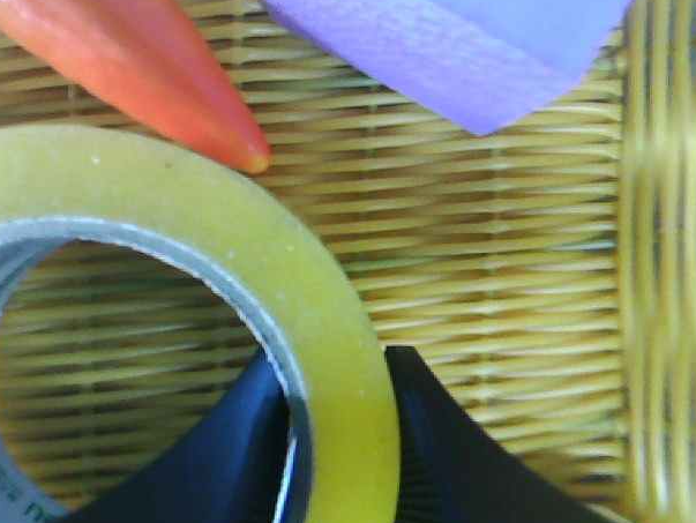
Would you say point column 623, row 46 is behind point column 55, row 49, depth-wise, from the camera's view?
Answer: Yes.
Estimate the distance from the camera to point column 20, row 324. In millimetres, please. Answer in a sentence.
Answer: The camera is 141 mm from point column 20, row 324.
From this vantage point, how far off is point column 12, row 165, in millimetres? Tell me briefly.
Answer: 84 mm or so.
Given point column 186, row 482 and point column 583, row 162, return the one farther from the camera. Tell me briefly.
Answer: Point column 583, row 162.
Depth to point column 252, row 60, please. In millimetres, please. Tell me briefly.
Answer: Approximately 138 mm.
